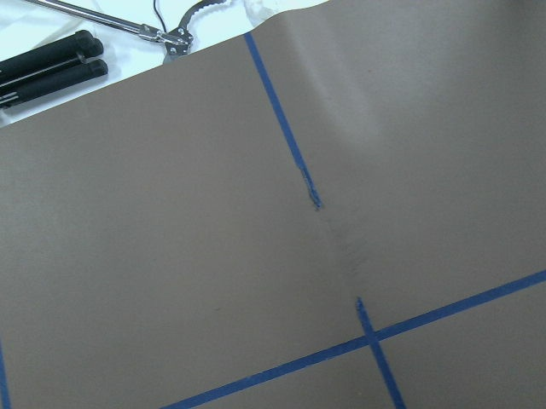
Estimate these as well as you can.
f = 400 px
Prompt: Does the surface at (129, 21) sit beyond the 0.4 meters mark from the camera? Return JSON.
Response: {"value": true}

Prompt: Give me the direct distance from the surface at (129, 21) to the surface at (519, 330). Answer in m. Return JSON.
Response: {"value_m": 0.693}

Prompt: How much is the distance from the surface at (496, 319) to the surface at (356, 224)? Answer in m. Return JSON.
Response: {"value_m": 0.168}

